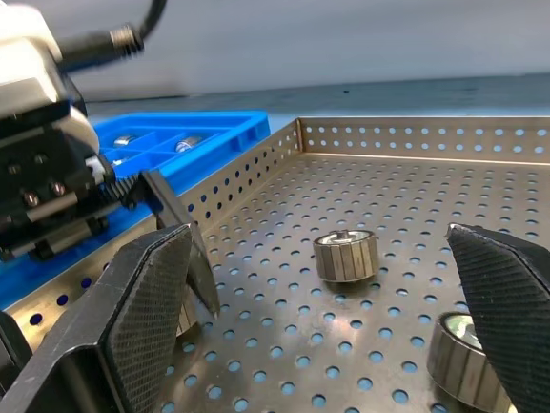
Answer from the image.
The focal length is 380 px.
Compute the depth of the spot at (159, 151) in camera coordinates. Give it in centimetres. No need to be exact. 40 centimetres
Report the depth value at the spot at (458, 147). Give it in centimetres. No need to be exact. 34 centimetres
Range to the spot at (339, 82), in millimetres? 678 millimetres
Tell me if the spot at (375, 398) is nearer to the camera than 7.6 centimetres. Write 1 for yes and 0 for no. 0
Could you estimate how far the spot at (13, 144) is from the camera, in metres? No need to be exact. 0.14 metres
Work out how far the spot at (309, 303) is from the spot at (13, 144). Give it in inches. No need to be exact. 6 inches
